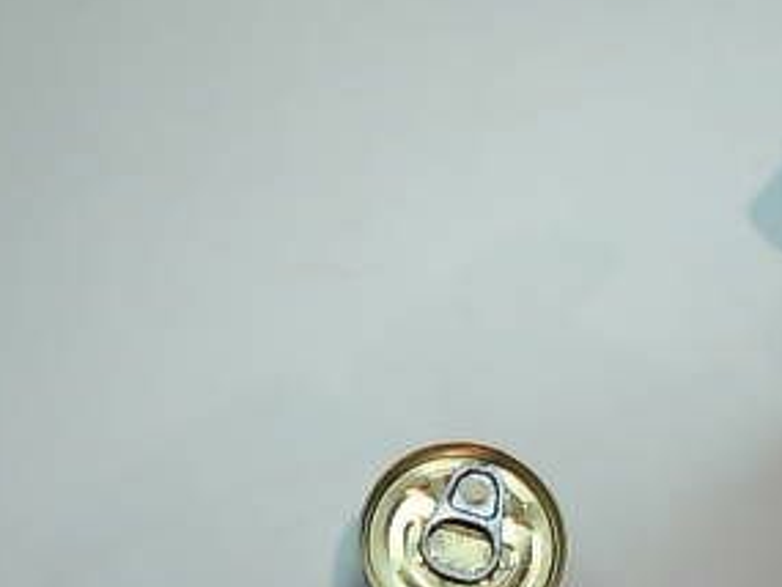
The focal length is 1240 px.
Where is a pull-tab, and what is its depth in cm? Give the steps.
Pixel: (465, 533)
Opposite edges: (458, 582), (466, 465)
Size in the image = √((466 - 458)² + (582 - 465)²) = 117 px
Actual size ≈ 3.2 cm
Depth = focal length × actual size / size in the image = 1240 × 3.2 / 117 = 33.9 cm
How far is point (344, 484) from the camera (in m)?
0.374
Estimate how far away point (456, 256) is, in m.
0.428
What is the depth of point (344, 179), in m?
0.443
